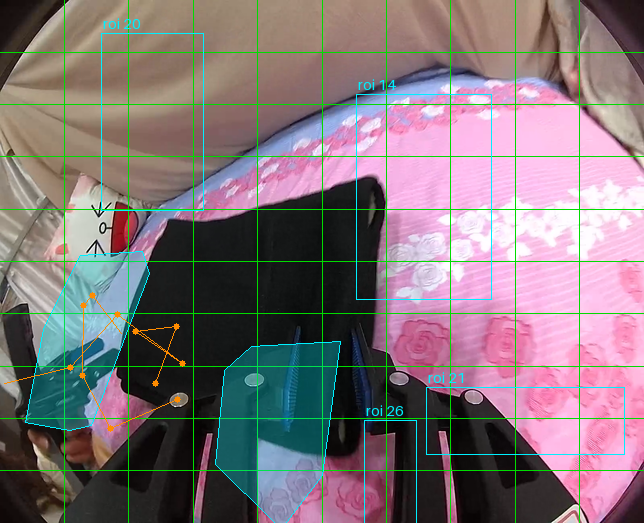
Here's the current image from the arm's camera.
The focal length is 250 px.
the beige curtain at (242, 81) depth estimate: 34 centimeters
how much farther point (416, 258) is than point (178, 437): 14 centimeters
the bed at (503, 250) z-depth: 16 centimeters
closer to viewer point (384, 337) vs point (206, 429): point (206, 429)
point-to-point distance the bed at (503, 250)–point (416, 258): 7 centimeters
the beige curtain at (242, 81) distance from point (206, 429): 51 centimeters
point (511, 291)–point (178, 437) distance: 20 centimeters
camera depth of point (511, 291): 14 centimeters
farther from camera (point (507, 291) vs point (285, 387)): point (507, 291)
